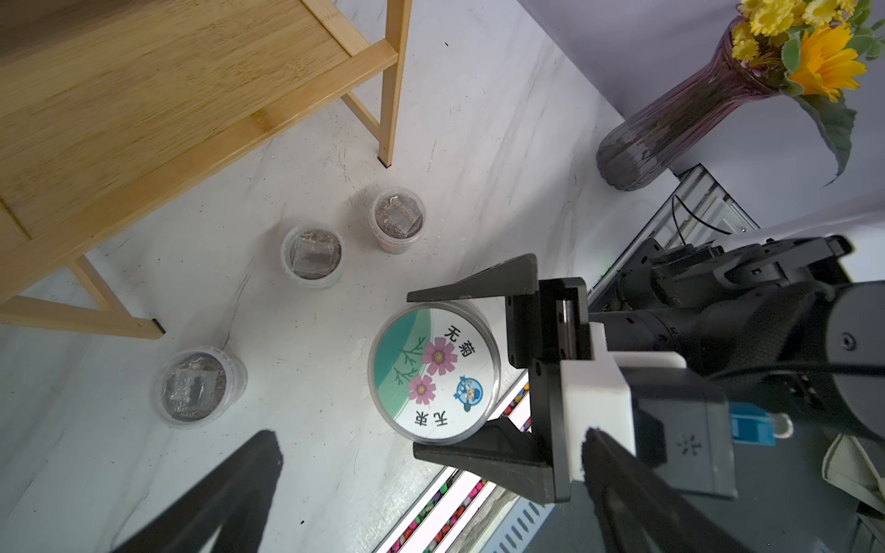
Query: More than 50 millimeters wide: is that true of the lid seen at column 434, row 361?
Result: yes
